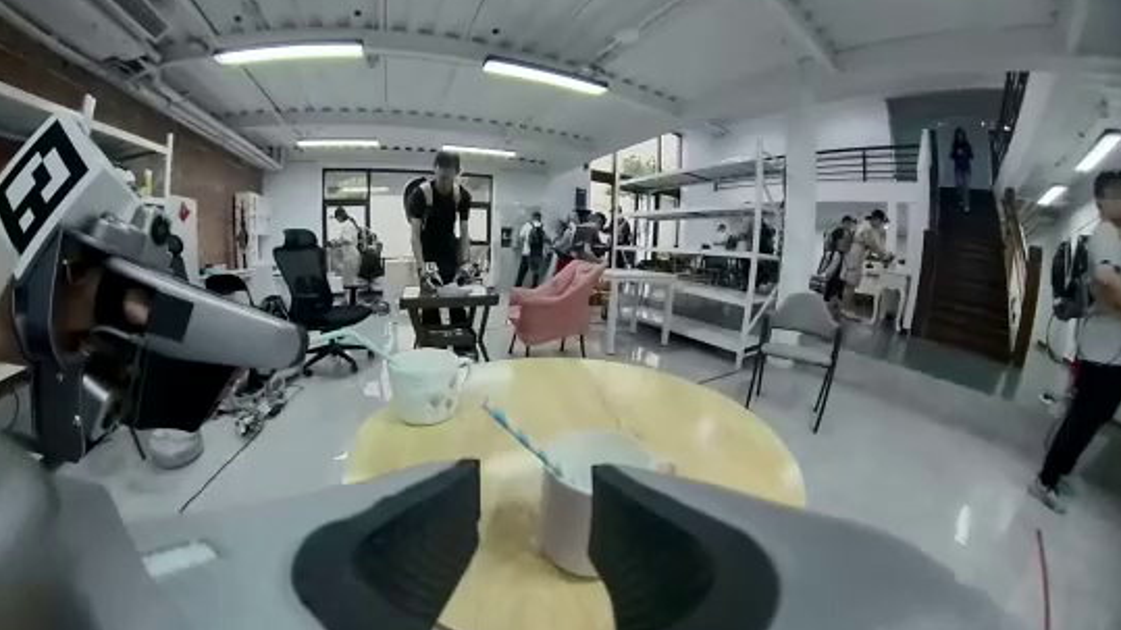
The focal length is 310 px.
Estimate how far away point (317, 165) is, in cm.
472.0
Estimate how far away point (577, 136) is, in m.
4.805
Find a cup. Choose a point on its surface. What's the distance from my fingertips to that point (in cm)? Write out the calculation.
Where the fingertips would meet: at (506, 458), depth: about 10.7 cm
Cup: at (427, 379), depth: about 39.7 cm
Ahead = object depth - fingertip depth = 39.7 - 10.7 = 29.0 cm
Right of the fingertips: about -12.3 cm
Down from the fingertips: about 3.7 cm
Distance = sqrt(ahead^2 + right^2 + down^2) = sqrt(29.0^2 + (-12.3)^2 + 3.7^2) = 31.7 cm
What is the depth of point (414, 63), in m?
2.660
